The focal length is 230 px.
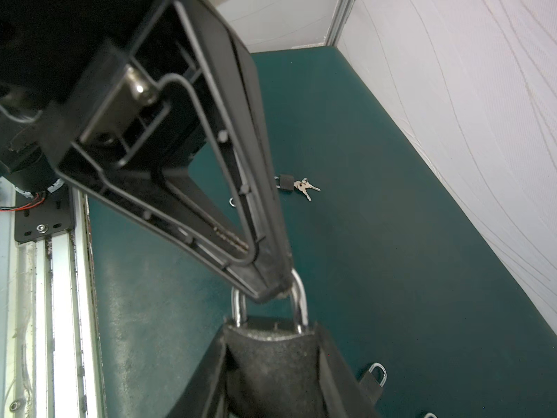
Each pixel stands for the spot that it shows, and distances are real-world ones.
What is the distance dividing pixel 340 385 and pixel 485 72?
0.61 meters

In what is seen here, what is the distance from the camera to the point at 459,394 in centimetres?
37.7

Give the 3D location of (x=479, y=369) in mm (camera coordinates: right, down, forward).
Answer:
(327, 244, 400)

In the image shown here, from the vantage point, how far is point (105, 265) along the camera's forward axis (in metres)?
0.35

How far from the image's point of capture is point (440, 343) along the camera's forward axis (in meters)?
0.41

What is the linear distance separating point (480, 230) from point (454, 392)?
1.074 ft

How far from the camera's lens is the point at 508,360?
1.368 ft

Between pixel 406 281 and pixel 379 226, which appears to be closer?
pixel 406 281

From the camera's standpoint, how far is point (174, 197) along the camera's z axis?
8.9 cm

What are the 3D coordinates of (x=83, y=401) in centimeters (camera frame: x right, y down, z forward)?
(-23.3, 21.5, 28.1)

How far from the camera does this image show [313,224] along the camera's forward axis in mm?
452

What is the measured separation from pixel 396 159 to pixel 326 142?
0.585 feet

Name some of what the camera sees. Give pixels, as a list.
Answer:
- padlock (300, 304)

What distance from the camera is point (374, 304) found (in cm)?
41.0

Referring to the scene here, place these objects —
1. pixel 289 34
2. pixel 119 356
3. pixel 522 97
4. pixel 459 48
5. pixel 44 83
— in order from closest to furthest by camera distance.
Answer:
pixel 44 83 → pixel 119 356 → pixel 522 97 → pixel 459 48 → pixel 289 34

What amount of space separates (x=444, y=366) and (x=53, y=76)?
53.4 centimetres

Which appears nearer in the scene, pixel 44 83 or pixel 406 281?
pixel 44 83

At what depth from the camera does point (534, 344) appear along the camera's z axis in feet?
1.45
